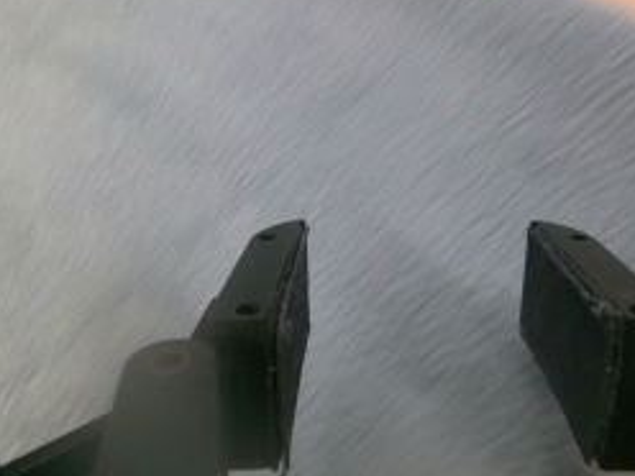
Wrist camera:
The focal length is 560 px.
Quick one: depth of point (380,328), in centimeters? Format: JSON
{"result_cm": 14.0}
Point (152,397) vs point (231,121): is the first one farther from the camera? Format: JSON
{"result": false}
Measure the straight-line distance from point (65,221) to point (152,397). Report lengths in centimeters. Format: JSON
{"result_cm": 14.3}
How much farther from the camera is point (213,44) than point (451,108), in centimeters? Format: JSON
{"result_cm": 4.2}
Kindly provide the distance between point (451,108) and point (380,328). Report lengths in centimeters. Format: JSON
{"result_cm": 7.1}
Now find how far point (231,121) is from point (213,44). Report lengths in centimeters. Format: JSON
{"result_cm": 3.9}
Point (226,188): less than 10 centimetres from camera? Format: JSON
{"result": false}
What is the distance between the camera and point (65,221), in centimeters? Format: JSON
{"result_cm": 18.8}
